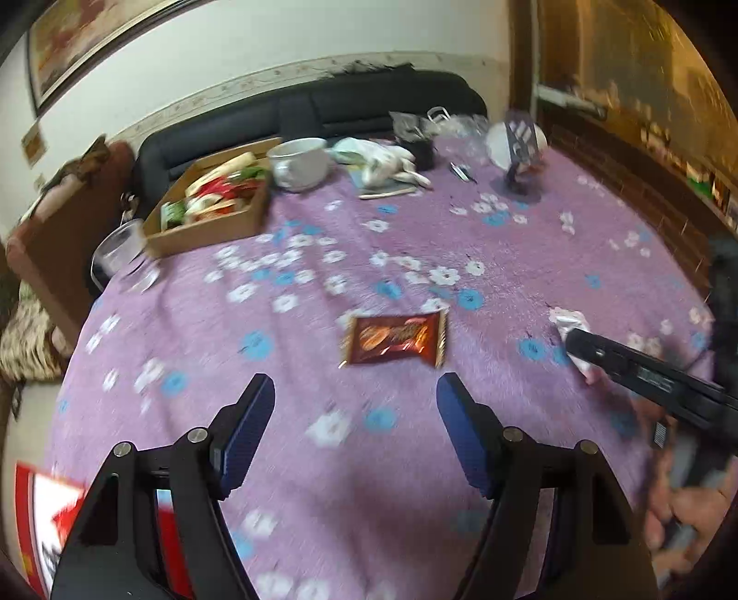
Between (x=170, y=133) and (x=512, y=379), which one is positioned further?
(x=170, y=133)

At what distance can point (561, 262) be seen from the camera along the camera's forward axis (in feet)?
0.815

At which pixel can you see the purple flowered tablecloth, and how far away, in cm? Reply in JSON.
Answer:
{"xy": [323, 462], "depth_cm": 15.7}

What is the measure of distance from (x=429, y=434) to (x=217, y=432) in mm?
134

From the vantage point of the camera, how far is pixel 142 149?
1.016 metres

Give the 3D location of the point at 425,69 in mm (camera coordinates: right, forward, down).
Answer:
(378, 1119, -1262)

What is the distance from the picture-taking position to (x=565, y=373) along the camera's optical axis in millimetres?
172

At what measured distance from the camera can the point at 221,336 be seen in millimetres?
229

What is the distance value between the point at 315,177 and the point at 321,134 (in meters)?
0.939

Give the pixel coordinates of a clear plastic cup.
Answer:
[118,254]

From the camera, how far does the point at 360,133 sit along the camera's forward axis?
3.724ft

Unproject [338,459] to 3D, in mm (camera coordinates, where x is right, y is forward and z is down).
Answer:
(-10, 158, 97)

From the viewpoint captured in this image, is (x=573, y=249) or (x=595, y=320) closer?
(x=595, y=320)

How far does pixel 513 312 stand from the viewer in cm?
21.5

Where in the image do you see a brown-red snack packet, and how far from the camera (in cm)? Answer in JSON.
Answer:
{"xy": [395, 339], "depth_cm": 20.7}

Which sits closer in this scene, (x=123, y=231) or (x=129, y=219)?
(x=123, y=231)

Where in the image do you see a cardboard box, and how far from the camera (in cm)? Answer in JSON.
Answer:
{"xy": [208, 231], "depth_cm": 31.4}

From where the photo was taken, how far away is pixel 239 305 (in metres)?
0.250

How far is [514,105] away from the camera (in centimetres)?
107.5

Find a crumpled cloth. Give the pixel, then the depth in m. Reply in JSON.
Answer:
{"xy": [388, 162], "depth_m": 0.349}

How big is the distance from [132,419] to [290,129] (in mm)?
1273

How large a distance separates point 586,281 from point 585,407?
0.148 metres

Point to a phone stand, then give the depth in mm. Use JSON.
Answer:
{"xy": [519, 153], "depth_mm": 310}
